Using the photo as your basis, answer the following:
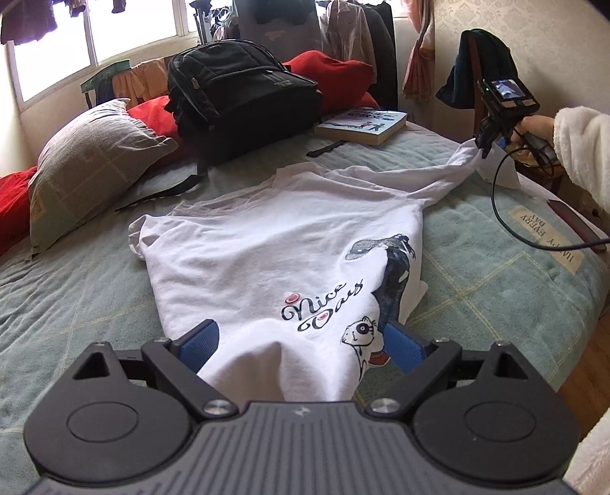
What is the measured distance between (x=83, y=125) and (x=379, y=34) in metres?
1.82

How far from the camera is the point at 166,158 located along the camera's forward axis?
24.15 inches

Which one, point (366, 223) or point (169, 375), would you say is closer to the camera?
point (169, 375)

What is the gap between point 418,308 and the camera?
268 millimetres

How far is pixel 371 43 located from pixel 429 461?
207.5 cm

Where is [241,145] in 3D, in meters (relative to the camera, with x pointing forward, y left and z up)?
(0.599, 0.138, 0.253)

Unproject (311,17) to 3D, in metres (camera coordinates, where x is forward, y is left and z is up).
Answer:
(1.370, -0.060, 1.570)

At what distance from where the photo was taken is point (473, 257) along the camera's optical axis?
317 mm

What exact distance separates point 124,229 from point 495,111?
697mm

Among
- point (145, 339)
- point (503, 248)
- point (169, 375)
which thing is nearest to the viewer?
point (169, 375)

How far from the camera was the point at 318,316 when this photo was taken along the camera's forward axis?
0.22 meters

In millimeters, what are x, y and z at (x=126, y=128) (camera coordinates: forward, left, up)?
(568, 449, 327)

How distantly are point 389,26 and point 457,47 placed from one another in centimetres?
53.0

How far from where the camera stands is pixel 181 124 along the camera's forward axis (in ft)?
1.82

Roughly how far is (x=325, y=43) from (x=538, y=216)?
186.8 cm

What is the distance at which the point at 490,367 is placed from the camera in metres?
0.07

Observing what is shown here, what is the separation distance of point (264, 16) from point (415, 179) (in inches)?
62.69

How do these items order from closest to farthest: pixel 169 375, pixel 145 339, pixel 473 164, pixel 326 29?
pixel 169 375
pixel 145 339
pixel 473 164
pixel 326 29

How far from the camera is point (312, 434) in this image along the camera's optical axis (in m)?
0.05

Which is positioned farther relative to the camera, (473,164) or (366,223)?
(473,164)

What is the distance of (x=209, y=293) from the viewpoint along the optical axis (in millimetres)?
251

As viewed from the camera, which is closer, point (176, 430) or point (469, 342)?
point (176, 430)

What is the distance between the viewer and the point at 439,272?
0.30m
